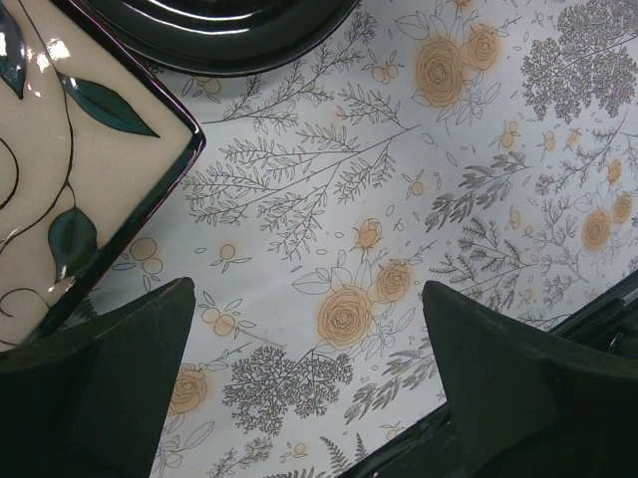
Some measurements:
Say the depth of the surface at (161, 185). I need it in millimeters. 162 mm
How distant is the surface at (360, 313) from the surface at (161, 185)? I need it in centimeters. 15.1 cm
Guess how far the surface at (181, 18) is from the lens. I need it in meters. 0.175 m
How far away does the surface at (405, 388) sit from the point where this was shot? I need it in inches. 11.1 in
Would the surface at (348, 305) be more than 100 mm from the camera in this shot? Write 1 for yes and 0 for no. 1
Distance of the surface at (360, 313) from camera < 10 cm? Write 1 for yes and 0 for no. 0
